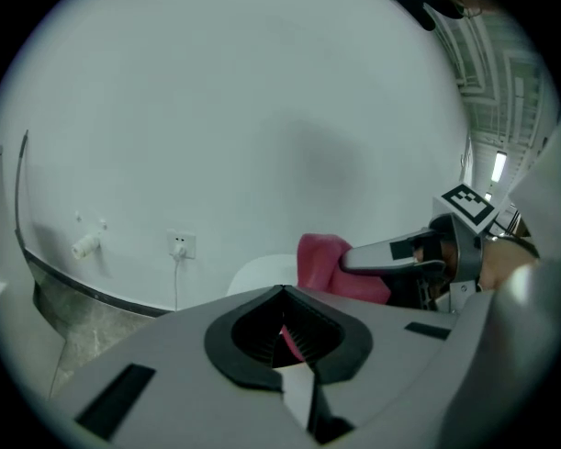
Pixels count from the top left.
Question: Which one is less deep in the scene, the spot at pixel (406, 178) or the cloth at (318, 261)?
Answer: the cloth at (318, 261)

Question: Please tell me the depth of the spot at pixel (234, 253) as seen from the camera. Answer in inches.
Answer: 16.4 in

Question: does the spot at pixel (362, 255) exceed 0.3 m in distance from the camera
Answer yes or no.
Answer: no

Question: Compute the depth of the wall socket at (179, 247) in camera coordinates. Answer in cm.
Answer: 34.6 cm

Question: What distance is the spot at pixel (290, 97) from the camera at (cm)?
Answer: 27.8 cm

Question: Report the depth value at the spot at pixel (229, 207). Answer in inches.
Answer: 14.0 in

